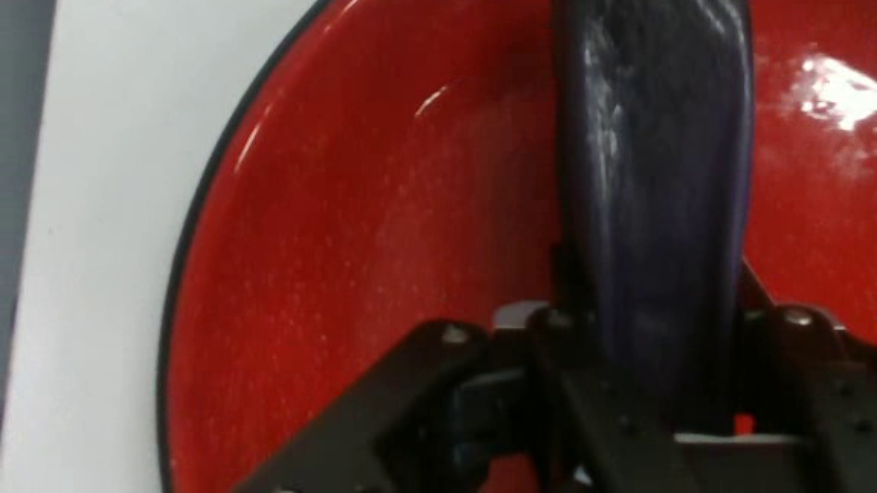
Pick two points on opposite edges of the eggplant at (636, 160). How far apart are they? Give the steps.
True size ≈ 3.3 cm
Edge pixels: (559, 162), (752, 158)
Apparent size = √((752 − 559)² + (162 − 158)²) = 193 px
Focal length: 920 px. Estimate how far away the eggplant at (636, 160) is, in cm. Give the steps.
Distance = focal length × true size ÷ apparent size = 920 × 3.3 ÷ 193 = 15.7 cm
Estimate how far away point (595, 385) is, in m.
0.113
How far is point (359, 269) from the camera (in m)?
0.238
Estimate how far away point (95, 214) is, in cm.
24.9
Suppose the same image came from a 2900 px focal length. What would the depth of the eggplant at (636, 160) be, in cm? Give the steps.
Distance = focal length × true size ÷ apparent size = 2900 × 3.3 ÷ 193 = 49.6 cm
